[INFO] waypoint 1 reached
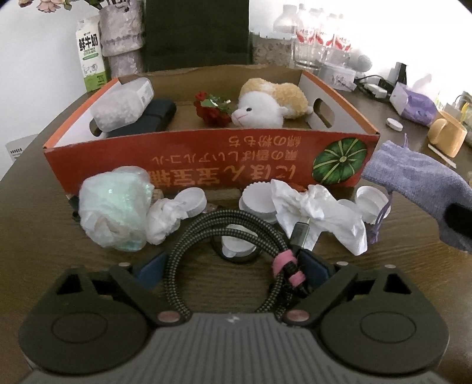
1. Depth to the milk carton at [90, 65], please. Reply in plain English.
Judging by eye, the milk carton at [90, 65] is 44.6 centimetres from the camera.
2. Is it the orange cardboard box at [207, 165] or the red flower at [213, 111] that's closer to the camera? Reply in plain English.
From the camera's viewpoint, the closer of the orange cardboard box at [207, 165] and the red flower at [213, 111] is the orange cardboard box.
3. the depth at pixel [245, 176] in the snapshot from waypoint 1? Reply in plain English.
From where the picture was taken, pixel [245, 176] in the snapshot from waypoint 1 is about 19.8 centimetres away.
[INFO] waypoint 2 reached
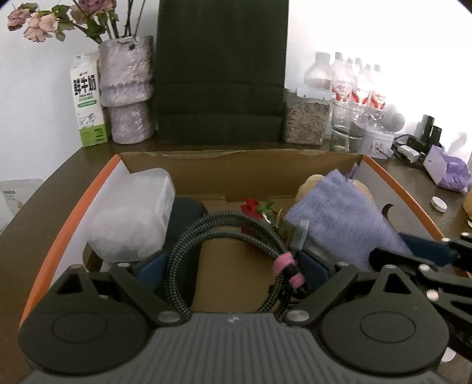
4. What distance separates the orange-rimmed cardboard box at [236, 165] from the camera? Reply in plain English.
The orange-rimmed cardboard box at [236, 165] appears at a camera distance of 26.4 centimetres.
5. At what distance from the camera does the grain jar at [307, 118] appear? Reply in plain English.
Along the camera's viewing axis, the grain jar at [307, 118] is 43.0 centimetres out.
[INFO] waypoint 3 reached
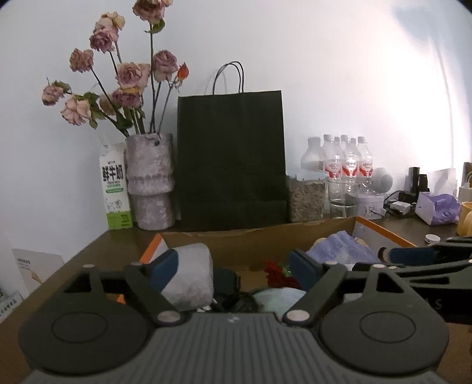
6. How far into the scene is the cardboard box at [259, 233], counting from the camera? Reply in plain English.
The camera is separated from the cardboard box at [259, 233] by 32.7 centimetres.
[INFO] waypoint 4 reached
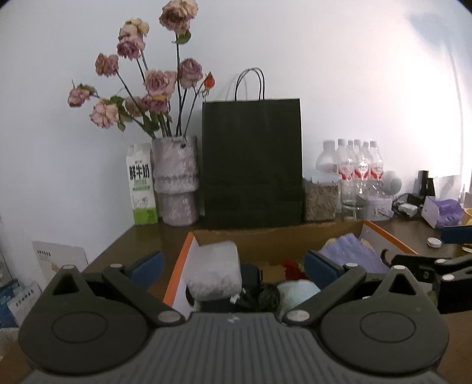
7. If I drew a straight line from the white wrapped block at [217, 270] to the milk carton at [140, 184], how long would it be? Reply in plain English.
Between the white wrapped block at [217, 270] and the milk carton at [140, 184], the distance is 42.5 centimetres.
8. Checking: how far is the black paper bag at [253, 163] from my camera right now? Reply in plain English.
The z-distance from the camera to the black paper bag at [253, 163] is 55.0 centimetres.
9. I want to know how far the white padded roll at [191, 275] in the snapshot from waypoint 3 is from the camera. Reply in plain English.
The distance between the lens and the white padded roll at [191, 275] in the snapshot from waypoint 3 is 21.7 centimetres.
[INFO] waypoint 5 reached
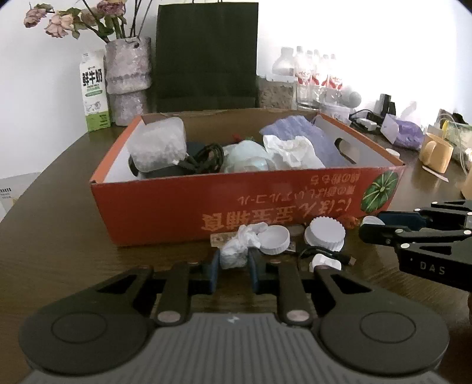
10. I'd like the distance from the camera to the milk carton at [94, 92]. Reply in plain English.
Relative to the camera, the milk carton at [94, 92] sits at a depth of 46.6 centimetres.
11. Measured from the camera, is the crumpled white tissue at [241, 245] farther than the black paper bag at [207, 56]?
No.
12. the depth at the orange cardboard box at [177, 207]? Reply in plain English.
The depth of the orange cardboard box at [177, 207] is 17.2 centimetres.
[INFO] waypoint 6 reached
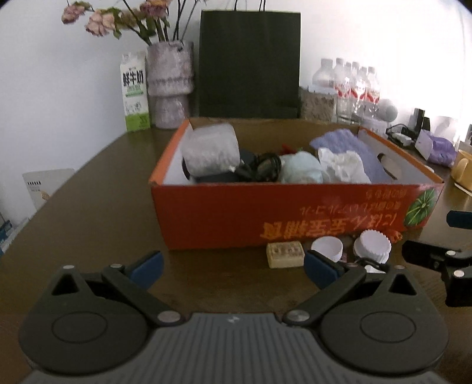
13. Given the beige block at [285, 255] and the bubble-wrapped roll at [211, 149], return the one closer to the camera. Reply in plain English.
Between the beige block at [285, 255] and the bubble-wrapped roll at [211, 149], the one that comes first in depth is the beige block.
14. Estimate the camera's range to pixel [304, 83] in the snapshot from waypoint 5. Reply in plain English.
Pixel [304, 83] in the snapshot from waypoint 5 is at a depth of 56.9 centimetres.
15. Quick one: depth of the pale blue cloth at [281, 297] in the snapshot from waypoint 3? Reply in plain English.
Along the camera's viewing axis, the pale blue cloth at [281, 297] in the snapshot from waypoint 3 is 17.4 centimetres out.
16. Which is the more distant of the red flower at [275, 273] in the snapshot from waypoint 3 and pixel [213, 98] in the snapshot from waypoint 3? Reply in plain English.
Of the red flower at [275, 273] in the snapshot from waypoint 3 and pixel [213, 98] in the snapshot from waypoint 3, the one sitting further away is pixel [213, 98] in the snapshot from waypoint 3.
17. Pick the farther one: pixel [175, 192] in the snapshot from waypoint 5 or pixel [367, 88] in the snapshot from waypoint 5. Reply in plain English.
Measured from the camera, the farther of pixel [175, 192] in the snapshot from waypoint 5 and pixel [367, 88] in the snapshot from waypoint 5 is pixel [367, 88] in the snapshot from waypoint 5.
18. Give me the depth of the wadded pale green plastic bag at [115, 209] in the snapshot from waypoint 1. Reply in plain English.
Judging by eye, the wadded pale green plastic bag at [115, 209] in the snapshot from waypoint 1 is 13.1 centimetres from the camera.
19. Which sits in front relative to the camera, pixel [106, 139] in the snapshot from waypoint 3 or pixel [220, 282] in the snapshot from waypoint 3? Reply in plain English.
The nearer to the camera, of pixel [106, 139] in the snapshot from waypoint 3 and pixel [220, 282] in the snapshot from waypoint 3, is pixel [220, 282] in the snapshot from waypoint 3.
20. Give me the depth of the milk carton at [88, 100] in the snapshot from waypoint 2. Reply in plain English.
The estimated depth of the milk carton at [88, 100] in the snapshot from waypoint 2 from the camera is 39.5 centimetres.
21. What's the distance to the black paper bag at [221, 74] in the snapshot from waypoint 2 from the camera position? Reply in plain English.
The depth at the black paper bag at [221, 74] in the snapshot from waypoint 2 is 37.4 centimetres.
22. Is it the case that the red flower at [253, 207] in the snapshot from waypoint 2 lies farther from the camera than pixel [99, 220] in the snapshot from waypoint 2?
Yes.
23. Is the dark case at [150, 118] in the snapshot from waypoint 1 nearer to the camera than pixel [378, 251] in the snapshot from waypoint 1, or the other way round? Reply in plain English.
The nearer to the camera, of pixel [378, 251] in the snapshot from waypoint 1 and the dark case at [150, 118] in the snapshot from waypoint 1, is pixel [378, 251] in the snapshot from waypoint 1.
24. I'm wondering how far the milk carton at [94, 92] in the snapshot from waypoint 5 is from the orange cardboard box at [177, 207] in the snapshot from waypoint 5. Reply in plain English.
The real-world distance between the orange cardboard box at [177, 207] in the snapshot from waypoint 5 and the milk carton at [94, 92] in the snapshot from waypoint 5 is approximately 53.8 centimetres.
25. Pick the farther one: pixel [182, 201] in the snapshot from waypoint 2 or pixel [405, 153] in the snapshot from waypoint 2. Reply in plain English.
Of the pair pixel [182, 201] in the snapshot from waypoint 2 and pixel [405, 153] in the snapshot from waypoint 2, the one farther out is pixel [405, 153] in the snapshot from waypoint 2.
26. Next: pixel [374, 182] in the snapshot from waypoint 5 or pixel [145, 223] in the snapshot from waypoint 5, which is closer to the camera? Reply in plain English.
Of pixel [374, 182] in the snapshot from waypoint 5 and pixel [145, 223] in the snapshot from waypoint 5, the lower depth value goes to pixel [145, 223] in the snapshot from waypoint 5.
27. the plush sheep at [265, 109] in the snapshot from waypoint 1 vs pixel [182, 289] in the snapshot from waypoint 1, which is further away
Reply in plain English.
Looking at the plush sheep at [265, 109] in the snapshot from waypoint 1 and pixel [182, 289] in the snapshot from waypoint 1, the one further back is the plush sheep at [265, 109] in the snapshot from waypoint 1.
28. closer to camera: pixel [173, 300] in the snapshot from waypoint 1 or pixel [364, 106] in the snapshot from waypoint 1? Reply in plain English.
Depth-wise, of pixel [173, 300] in the snapshot from waypoint 1 and pixel [364, 106] in the snapshot from waypoint 1, the nearer is pixel [173, 300] in the snapshot from waypoint 1.
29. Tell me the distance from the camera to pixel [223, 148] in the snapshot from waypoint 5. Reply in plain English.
Relative to the camera, pixel [223, 148] in the snapshot from waypoint 5 sits at a depth of 24.1 centimetres.
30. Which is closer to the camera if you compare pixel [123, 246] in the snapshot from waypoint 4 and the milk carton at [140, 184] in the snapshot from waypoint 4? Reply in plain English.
Looking at pixel [123, 246] in the snapshot from waypoint 4 and the milk carton at [140, 184] in the snapshot from waypoint 4, what sits nearer the lens is pixel [123, 246] in the snapshot from waypoint 4.
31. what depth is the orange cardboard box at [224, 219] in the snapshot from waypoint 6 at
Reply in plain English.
From where the picture was taken, the orange cardboard box at [224, 219] in the snapshot from waypoint 6 is about 17.8 centimetres away.
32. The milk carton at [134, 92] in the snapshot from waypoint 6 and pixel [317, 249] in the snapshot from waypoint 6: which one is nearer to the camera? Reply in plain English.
Measured from the camera, the closer of the milk carton at [134, 92] in the snapshot from waypoint 6 and pixel [317, 249] in the snapshot from waypoint 6 is pixel [317, 249] in the snapshot from waypoint 6.
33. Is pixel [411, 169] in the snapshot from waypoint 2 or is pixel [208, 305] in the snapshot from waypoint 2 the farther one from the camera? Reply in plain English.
As for pixel [411, 169] in the snapshot from waypoint 2 and pixel [208, 305] in the snapshot from waypoint 2, the farther away is pixel [411, 169] in the snapshot from waypoint 2.
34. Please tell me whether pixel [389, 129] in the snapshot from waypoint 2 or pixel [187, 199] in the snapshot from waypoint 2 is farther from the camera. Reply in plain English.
In terms of distance to the camera, between pixel [389, 129] in the snapshot from waypoint 2 and pixel [187, 199] in the snapshot from waypoint 2 the larger belongs to pixel [389, 129] in the snapshot from waypoint 2.
